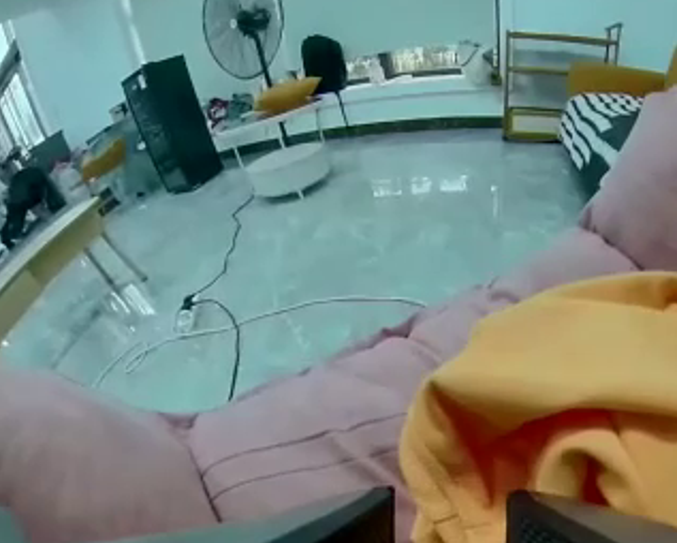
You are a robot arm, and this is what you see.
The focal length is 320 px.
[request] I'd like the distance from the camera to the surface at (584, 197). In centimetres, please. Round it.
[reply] 117
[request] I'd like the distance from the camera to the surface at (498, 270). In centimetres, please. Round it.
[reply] 95
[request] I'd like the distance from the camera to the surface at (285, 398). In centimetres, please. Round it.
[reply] 26
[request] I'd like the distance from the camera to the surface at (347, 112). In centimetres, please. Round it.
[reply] 265
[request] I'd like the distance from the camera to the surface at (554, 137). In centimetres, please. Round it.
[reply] 169
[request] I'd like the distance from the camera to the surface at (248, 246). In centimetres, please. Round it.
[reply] 161
